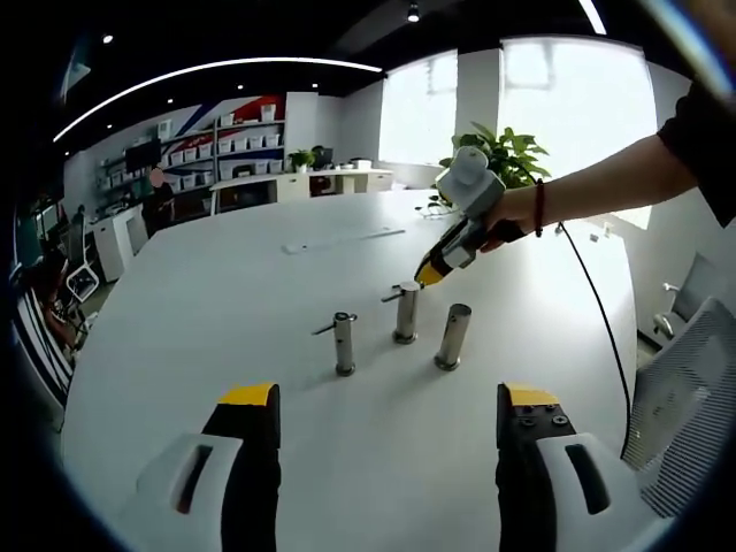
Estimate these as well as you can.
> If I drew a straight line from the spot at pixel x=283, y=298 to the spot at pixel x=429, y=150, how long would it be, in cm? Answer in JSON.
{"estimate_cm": 361.2}
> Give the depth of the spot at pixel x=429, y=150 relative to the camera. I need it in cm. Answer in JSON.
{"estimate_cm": 323.2}
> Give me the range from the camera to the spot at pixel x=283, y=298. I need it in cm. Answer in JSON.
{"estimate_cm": 31.8}
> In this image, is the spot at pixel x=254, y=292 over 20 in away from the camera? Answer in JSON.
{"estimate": false}
